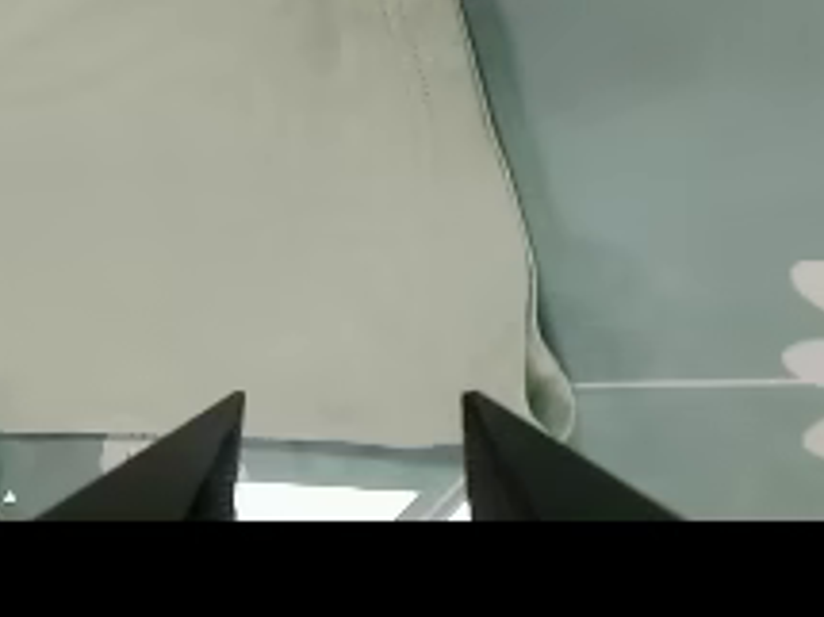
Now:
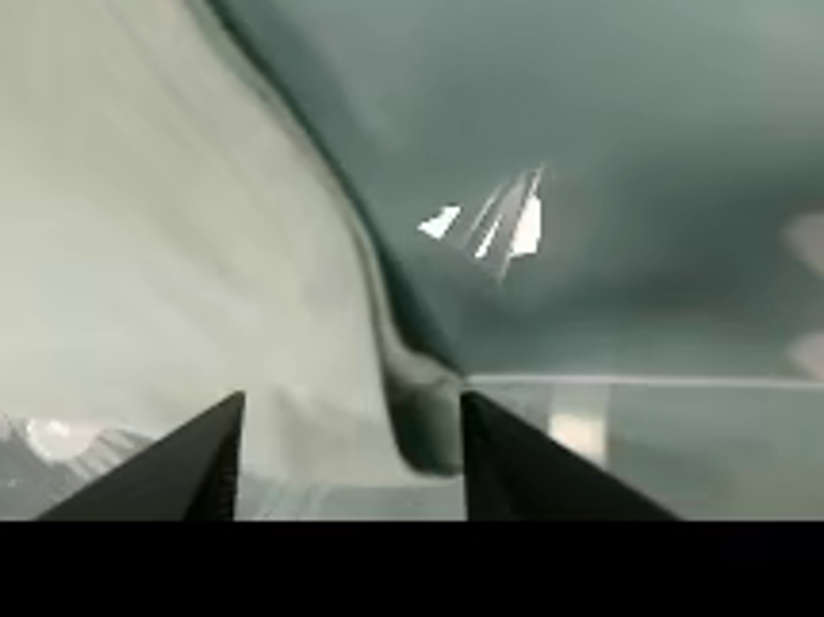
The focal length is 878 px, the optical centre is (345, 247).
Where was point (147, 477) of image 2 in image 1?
on the gripper
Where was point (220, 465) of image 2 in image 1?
on the gripper
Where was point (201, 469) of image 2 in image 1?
on the gripper
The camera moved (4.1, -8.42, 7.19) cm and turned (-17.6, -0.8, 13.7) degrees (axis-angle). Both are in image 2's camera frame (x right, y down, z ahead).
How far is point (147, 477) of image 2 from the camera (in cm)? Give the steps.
Match in image 1: it moves with the camera, so can't triangulate
Estimated depth: about 14.5 cm
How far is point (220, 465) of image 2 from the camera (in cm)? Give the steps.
Match in image 1: it moves with the camera, so can't triangulate
Estimated depth: about 16.9 cm
